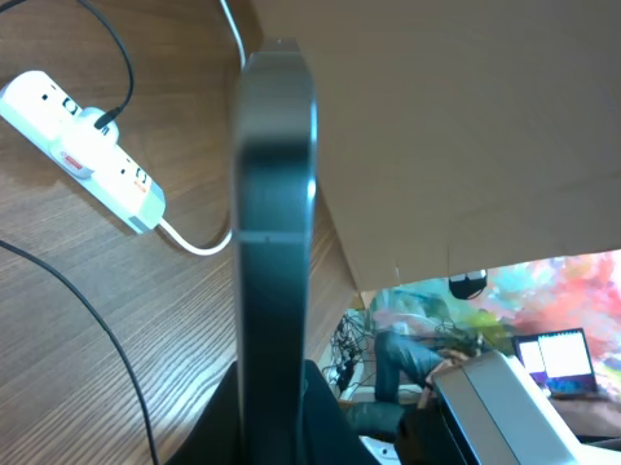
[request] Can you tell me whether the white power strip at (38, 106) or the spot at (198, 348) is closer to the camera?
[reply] The white power strip at (38, 106), I think.
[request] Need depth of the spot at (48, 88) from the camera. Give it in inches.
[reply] About 16.0 inches from the camera.
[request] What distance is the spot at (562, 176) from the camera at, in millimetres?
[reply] 773 millimetres.
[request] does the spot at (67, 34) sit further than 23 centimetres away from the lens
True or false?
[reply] True.
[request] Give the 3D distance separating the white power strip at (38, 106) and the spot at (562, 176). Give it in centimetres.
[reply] ~80.7 centimetres
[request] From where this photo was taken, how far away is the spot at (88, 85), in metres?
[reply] I'd say 0.477 metres.
